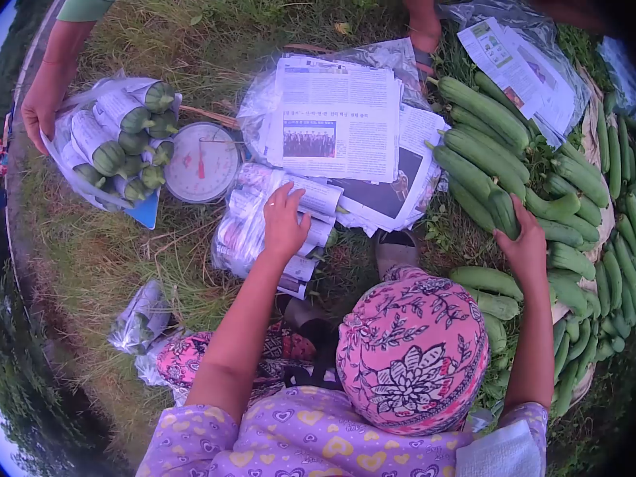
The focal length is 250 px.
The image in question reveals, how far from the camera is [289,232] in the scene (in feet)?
1.410

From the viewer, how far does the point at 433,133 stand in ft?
1.523

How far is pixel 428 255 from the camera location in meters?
0.575

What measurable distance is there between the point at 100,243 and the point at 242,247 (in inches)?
34.37

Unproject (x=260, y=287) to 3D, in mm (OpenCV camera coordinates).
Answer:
(-90, 78, 375)

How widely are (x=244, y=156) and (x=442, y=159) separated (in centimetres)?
48.5

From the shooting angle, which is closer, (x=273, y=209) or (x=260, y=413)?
(x=260, y=413)

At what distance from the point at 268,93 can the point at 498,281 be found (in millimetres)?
720

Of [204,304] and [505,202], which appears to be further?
[204,304]

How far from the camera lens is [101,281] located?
0.730m

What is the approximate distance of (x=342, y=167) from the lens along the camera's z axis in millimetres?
535

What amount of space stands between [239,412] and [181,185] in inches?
20.89

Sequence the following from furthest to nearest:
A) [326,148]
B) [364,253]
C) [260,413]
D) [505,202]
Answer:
[364,253] → [326,148] → [505,202] → [260,413]

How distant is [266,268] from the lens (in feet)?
1.290

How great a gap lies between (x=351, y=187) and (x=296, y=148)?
0.161 meters

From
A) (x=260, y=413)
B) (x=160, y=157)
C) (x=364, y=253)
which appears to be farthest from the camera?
(x=364, y=253)

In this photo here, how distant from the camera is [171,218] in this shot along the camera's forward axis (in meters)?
0.641

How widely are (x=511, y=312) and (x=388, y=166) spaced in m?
0.475

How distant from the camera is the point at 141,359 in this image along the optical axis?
64.9cm

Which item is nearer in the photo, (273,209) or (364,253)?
(273,209)

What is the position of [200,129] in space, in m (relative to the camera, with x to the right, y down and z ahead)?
(-0.290, -0.275, 0.516)

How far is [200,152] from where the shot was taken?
0.536 metres

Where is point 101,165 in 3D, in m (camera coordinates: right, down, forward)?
(-0.337, -0.117, 0.257)
